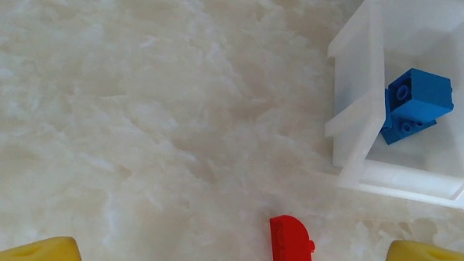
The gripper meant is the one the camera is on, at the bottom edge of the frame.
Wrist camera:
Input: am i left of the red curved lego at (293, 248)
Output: yes
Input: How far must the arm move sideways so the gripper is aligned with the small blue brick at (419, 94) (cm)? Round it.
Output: 16 cm to the right
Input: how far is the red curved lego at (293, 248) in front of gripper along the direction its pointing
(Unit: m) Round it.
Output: 0.10 m
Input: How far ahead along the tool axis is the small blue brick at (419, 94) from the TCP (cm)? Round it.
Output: 18 cm
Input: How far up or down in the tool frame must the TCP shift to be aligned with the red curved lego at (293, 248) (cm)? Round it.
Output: 10 cm down
